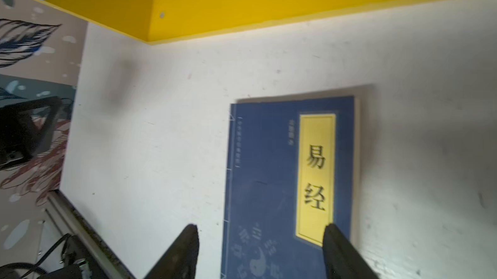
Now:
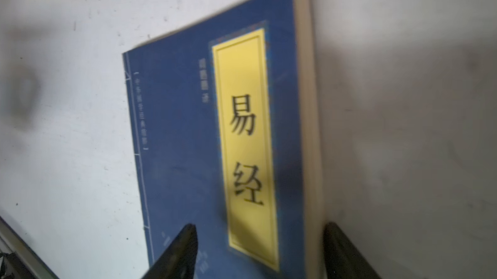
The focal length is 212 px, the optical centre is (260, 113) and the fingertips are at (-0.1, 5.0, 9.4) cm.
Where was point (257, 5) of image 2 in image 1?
[333, 101]
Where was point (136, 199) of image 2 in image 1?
[217, 201]
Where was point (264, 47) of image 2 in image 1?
[335, 123]
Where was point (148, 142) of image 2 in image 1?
[240, 162]
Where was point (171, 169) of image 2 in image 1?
[255, 182]
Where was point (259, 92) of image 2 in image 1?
[329, 146]
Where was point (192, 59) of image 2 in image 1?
[285, 118]
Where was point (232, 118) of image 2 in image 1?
[308, 157]
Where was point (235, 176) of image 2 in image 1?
[306, 191]
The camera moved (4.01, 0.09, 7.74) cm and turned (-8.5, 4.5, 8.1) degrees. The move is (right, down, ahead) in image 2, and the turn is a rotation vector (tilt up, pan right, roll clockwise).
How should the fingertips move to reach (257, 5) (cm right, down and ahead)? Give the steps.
Match in image 1: (333, 101)
Lens distortion: small, but non-square pixels can throw off triangulation
Depth by eye: about 8.4 cm
Right of the camera: about -0.1 cm
Down from the camera: about -4.0 cm
From the fingertips = (right, down, depth) - fingertips = (-0.1, -4.0, 8.4) - (-0.1, 5.0, 9.4) = (0.0, -9.0, -1.0) cm
Between the fingers? no
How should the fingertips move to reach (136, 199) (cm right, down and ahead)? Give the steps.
Match in image 1: (217, 201)
Lens distortion: small
Without the rotation = (217, 201) rotated by (8.5, -4.5, -8.1) degrees = (212, 173)
Parallax in x = 212 - 136 = 76 px
Pixels from centre = 212 - 260 = -48 px
Depth = (focal length * move right - pixels from centre * move ahead) / parallax = (212 * 4.01 - (-48) * 7.74) / 76 = (850.12 - (-371.52)) / 76 = 1221.64 / 76 = 16.1 cm
Right of the camera: about -9.4 cm
Down from the camera: about 6.1 cm
From the fingertips = (right, down, depth) - fingertips = (-9.4, 6.1, 16.1) - (-0.1, 5.0, 9.4) = (-9.3, 1.1, 6.7) cm
Between the fingers? no
